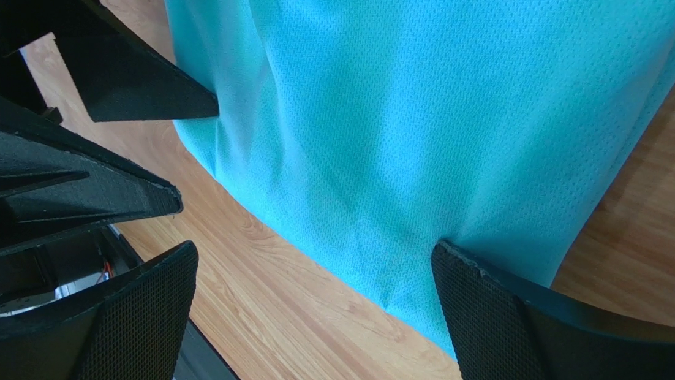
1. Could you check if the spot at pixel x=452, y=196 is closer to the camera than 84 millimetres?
No.
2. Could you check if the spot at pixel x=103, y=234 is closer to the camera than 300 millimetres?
No.
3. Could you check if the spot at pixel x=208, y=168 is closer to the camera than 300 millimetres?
Yes.
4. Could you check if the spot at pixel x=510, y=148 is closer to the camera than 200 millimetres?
Yes.
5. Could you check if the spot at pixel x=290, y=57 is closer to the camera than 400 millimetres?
Yes.
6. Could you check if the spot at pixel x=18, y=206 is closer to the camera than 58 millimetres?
No.
